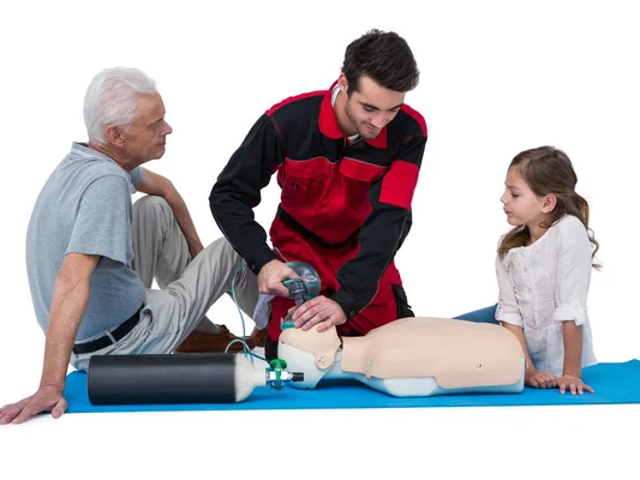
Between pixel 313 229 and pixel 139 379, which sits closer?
pixel 139 379

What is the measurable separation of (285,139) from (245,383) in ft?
3.54

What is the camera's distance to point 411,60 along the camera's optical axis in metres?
3.25

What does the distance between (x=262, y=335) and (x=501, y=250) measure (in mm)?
1188

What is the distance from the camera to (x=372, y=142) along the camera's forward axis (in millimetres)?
3582

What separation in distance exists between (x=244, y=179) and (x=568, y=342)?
53.8 inches

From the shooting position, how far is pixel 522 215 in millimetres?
3385

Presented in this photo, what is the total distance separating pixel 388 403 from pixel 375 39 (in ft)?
4.28

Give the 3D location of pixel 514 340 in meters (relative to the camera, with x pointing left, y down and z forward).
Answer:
(-0.67, 0.35, 3.12)

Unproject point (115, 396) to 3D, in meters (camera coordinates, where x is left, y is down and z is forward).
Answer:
(0.66, 0.50, 2.91)

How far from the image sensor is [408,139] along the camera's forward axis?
361 centimetres

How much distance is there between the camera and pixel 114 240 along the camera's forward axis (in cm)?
304

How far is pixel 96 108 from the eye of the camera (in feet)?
10.8

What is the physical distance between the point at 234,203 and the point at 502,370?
3.97 feet

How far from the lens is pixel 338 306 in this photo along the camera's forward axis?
328 centimetres

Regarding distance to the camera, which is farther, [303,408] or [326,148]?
[326,148]

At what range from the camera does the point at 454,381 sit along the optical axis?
305 cm

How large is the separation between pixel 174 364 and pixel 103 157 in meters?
0.82

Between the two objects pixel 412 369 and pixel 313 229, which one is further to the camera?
pixel 313 229

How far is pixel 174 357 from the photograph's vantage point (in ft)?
9.86

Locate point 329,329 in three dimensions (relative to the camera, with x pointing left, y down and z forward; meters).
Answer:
(-0.03, 0.31, 3.19)
